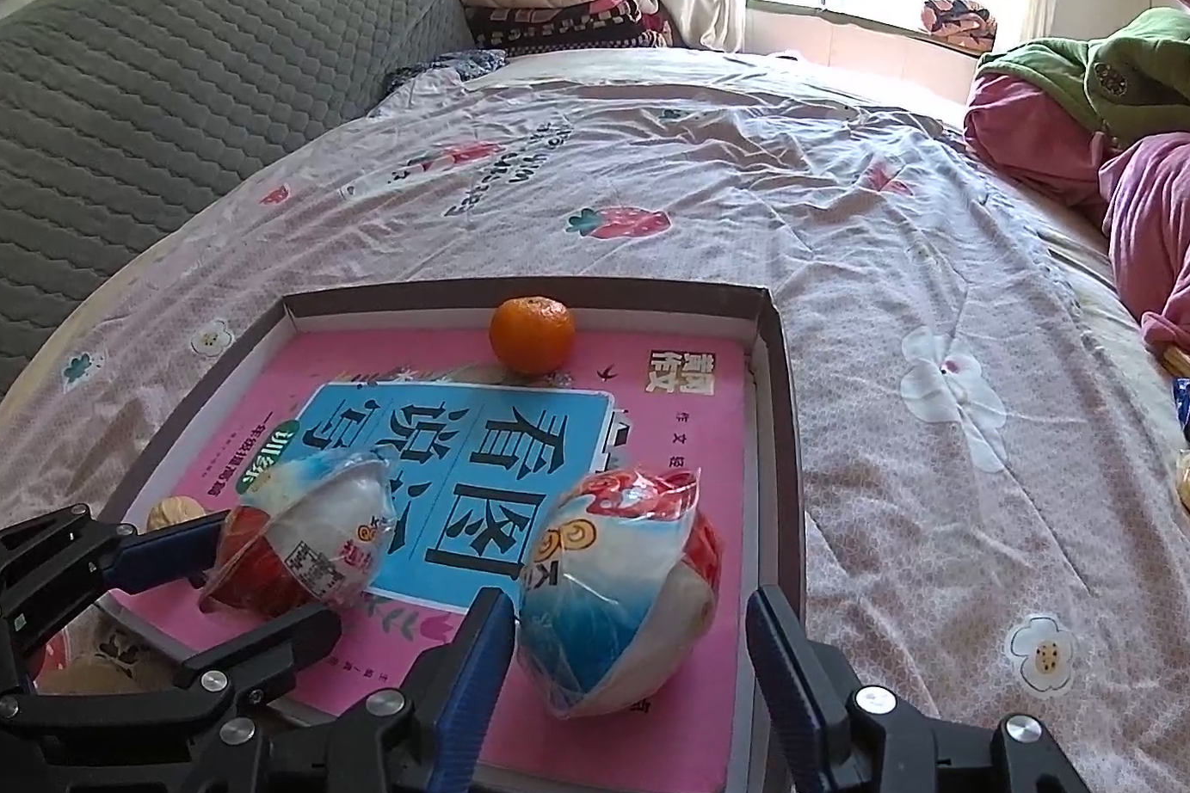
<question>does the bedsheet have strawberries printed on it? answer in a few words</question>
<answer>yes, it does</answer>
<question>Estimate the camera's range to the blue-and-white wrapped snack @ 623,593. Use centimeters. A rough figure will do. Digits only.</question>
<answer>11</answer>
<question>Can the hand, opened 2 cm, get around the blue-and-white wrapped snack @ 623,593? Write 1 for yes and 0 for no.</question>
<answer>0</answer>
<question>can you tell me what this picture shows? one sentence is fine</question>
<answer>two black robot grippers reach over a shallow box on a bed, with an orange citrus fruit and two plastic-wrapped packages lying on a pink and blue printed cover with chinese characters.</answer>
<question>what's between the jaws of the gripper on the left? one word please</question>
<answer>package</answer>
